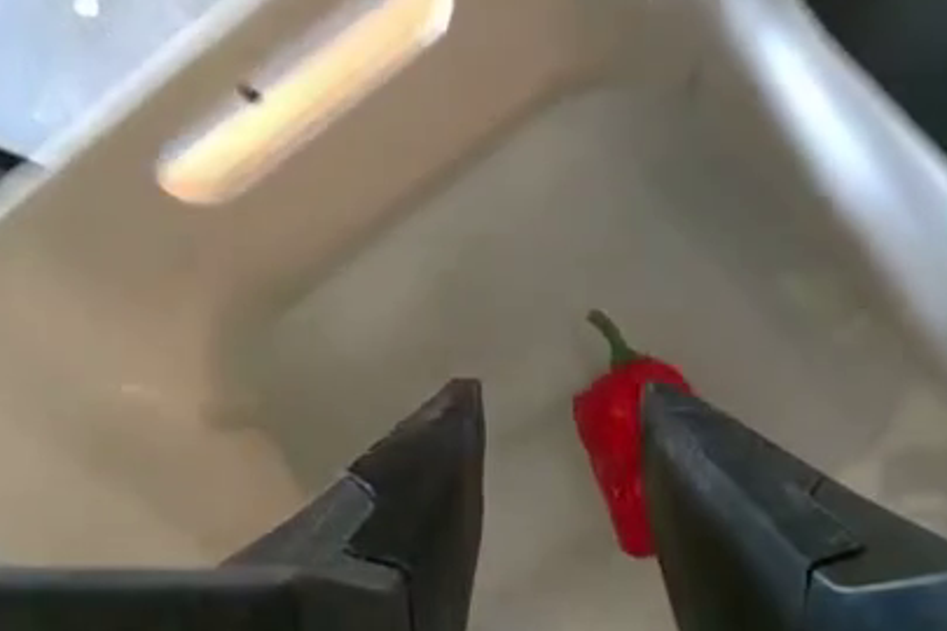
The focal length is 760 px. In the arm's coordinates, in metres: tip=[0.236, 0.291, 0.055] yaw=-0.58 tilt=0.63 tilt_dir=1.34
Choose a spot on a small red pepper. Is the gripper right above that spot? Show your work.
Small red pepper: pixel (618, 454)
Going straight down, the gripper lands at: (605, 431)
Gap right in the image ~ 0.002 m
Gap up in the image ~ -0.005 m
Image right, in the arm's axes = (cos(yaw), sin(yaw)) = (cos(-0.58), sin(-0.58)) = (0.836, -0.548)
Image up, in the arm's axes = (-sin(yaw), cos(yaw)) = (0.548, 0.836)
Move = gap right * image right + gap up * image up = 0.002 * (0.836, -0.548) + (-0.005) * (0.548, 0.836) = (-0.001, -0.005) m
New position = tip + move = (0.236, 0.291) + (-0.001, -0.005) = (0.235, 0.286) m
Length of the move = sqrt((-0.001)**2 + (-0.005)**2) = 0.005 m
Lined up (within 0.02 m)? 0.005 < 0.02, so yes
